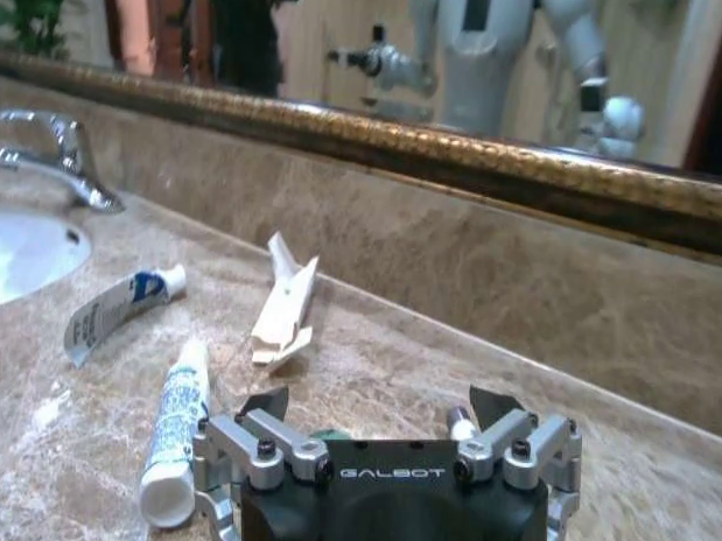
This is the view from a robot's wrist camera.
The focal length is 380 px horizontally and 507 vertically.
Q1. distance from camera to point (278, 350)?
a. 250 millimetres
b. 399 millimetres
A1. b.

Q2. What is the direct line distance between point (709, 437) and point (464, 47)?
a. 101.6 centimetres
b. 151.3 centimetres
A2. a.

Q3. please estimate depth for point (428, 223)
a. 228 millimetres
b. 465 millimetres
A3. b.

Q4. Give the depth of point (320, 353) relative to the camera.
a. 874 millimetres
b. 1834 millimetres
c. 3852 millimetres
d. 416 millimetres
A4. d.

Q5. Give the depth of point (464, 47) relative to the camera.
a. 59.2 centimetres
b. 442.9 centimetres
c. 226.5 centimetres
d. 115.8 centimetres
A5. d.

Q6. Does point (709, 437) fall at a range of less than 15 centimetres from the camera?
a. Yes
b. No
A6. b.

